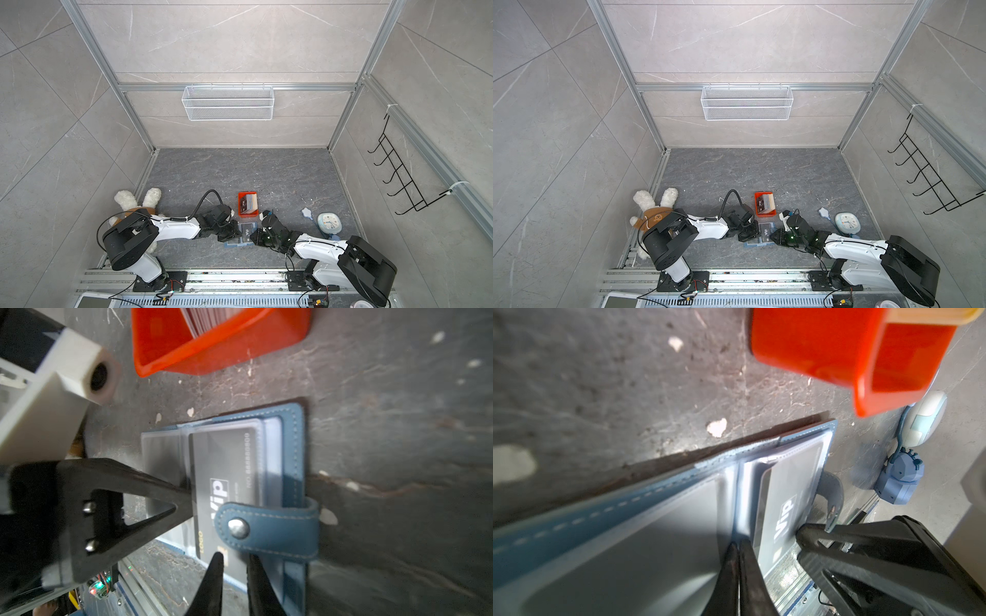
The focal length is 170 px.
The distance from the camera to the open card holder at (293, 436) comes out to 80 mm.
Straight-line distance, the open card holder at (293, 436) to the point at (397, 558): 58 mm.
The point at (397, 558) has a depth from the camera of 64 mm.
